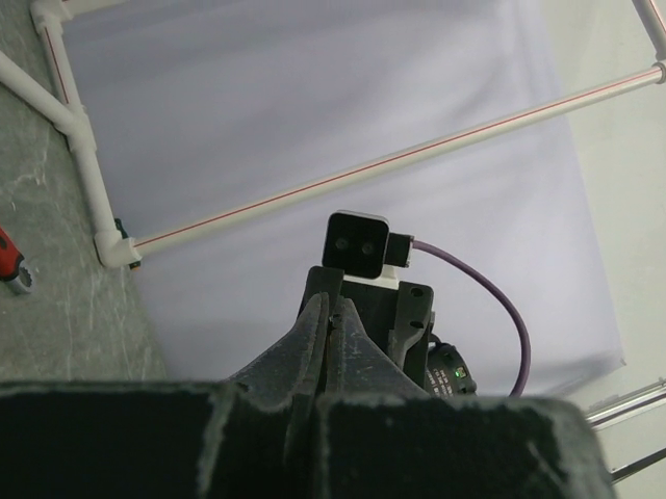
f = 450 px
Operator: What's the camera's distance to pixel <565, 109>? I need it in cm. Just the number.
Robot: 65.2
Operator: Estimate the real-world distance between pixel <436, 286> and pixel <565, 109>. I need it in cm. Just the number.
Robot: 37.7
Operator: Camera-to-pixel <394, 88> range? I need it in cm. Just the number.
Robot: 81.9
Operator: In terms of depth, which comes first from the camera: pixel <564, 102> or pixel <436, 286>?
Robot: pixel <564, 102>
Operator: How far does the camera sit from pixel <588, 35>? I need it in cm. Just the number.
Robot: 88.5
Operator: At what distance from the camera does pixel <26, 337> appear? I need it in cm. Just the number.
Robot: 40.7
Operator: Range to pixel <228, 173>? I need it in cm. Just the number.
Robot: 78.9
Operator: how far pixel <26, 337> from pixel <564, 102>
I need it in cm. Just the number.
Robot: 72.5
